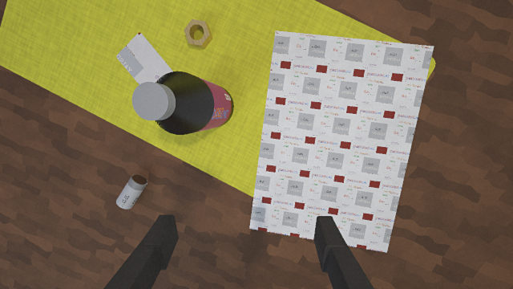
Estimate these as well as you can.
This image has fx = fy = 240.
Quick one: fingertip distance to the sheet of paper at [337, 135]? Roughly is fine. Estimated at 0.23 meters.
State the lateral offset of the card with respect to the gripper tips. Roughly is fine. Probably 0.17 meters left.
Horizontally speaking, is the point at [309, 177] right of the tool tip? Yes
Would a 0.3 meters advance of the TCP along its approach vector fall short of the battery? No
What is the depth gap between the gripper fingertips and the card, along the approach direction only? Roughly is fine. Approx. 0.25 meters.
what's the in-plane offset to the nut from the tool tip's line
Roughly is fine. Move the gripper 0.09 meters left and 0.12 meters up.
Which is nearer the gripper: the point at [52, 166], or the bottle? The closer one is the bottle.
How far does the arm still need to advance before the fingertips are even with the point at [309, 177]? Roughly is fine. 0.18 meters or so.
